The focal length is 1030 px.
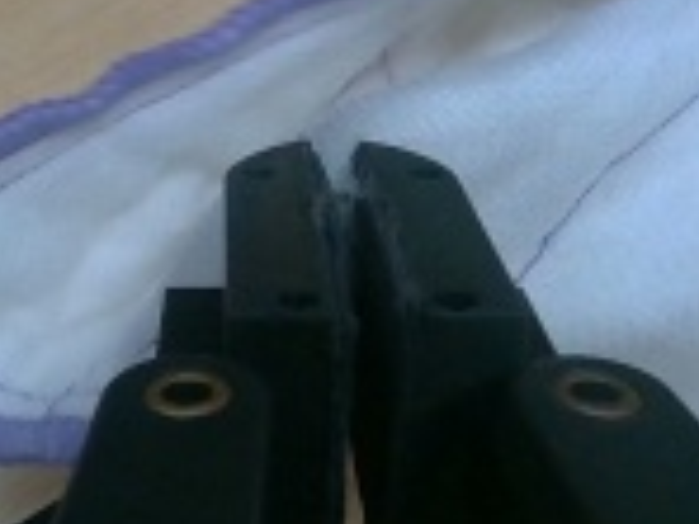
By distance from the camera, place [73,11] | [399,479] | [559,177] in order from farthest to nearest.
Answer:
1. [73,11]
2. [559,177]
3. [399,479]

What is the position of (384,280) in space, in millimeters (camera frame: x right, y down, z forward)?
(3, 1, 86)

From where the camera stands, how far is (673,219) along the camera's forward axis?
128 millimetres

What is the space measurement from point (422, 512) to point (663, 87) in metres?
0.07

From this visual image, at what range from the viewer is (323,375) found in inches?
3.19

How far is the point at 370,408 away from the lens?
8.8 cm

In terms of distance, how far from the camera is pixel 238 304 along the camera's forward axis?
0.08 meters

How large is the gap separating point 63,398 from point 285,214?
0.06 m

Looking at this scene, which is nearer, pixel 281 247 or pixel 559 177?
pixel 281 247

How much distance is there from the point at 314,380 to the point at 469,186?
5.0cm

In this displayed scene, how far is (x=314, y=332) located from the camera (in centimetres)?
8.0

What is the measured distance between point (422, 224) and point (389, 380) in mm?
16

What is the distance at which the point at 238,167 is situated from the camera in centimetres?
10.8

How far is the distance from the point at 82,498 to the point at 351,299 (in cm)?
4.0

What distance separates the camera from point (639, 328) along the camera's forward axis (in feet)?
0.41

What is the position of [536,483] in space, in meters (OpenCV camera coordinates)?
(0.012, 0.014, 0.070)

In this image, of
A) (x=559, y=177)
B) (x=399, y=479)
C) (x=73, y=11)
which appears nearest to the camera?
(x=399, y=479)

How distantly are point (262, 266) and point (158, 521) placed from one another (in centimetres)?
3.0

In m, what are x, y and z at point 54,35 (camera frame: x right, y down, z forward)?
(-0.062, -0.048, 0.208)

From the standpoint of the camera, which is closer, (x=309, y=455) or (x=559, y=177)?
(x=309, y=455)

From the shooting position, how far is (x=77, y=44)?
0.21 meters

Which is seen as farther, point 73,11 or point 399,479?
point 73,11

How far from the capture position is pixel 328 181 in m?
0.11
